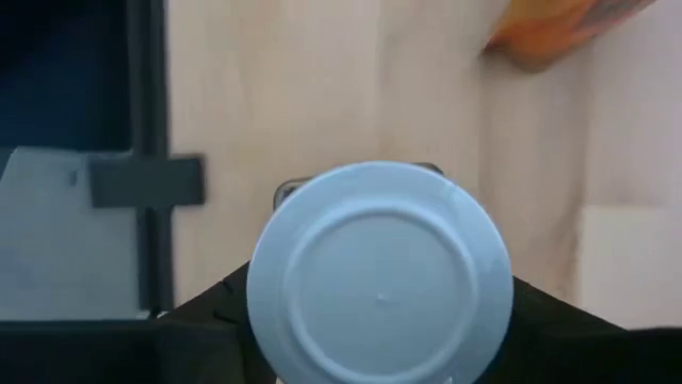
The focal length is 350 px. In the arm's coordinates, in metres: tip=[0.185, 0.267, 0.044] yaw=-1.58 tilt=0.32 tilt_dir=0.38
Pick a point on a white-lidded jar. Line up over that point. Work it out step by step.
White-lidded jar: at (379, 271)
Spot straight below the gripper: (372, 252)
Gap right in the image ≈ 0.002 m
Gap up in the image ≈ 0.009 m, ignoring height (the point only appears below the landing spot because of the viewpoint)
Image right, in the arm's axes = (cos(yaw), sin(yaw)) = (cos(-1.58), sin(-1.58)) = (-0.009, -1.000)
Image up, in the arm's axes = (-sin(yaw), cos(yaw)) = (1.000, -0.009)
Move = gap right × image right + gap up × image up = 0.002 × (-0.009, -1.000) + 0.009 × (1.000, -0.009) = (0.009, -0.002) m
Target = tip + move = (0.185, 0.267) + (0.009, -0.002) = (0.194, 0.265) m
Length of the move = √(0.009² + (-0.002)²) = 0.009 m
Lined up before the move (within 0.02 m)? 0.009 < 0.02, so yes
